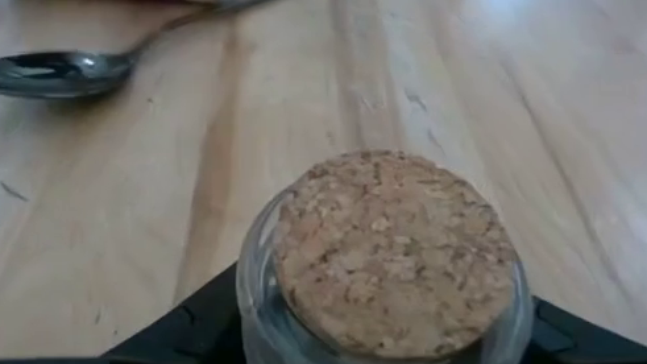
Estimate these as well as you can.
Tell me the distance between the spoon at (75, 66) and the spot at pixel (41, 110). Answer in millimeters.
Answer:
24 millimetres
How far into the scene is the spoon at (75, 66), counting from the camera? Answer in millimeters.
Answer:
166 millimetres
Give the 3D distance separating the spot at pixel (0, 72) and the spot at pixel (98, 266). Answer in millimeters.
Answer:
90 millimetres
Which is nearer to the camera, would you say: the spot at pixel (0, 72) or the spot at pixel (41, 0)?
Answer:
the spot at pixel (0, 72)
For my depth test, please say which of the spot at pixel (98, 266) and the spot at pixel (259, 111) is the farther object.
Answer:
the spot at pixel (259, 111)
